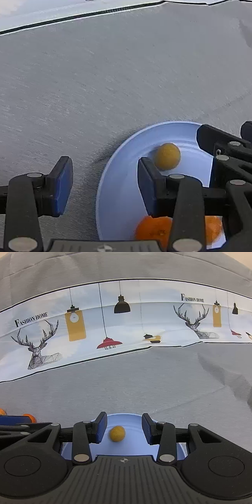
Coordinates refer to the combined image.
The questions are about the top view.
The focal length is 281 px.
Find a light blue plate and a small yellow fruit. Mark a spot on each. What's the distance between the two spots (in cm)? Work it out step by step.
Light blue plate: at (114, 183), depth ≈ 25.7 cm
Small yellow fruit: at (167, 155), depth ≈ 27.6 cm
Offset in the image plane ≈ 5.8 cm
Depth offset = 27.6 - 25.7 = 1.9 cm
Straight-line distance = √(offset in the image plane² + depth offset²) = √(5.8² + 1.9²) = 6.1 cm
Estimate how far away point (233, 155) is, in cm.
14.9
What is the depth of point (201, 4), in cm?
49.6
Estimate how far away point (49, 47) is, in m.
0.353
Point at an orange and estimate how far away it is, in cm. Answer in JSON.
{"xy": [152, 230], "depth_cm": 21.9}
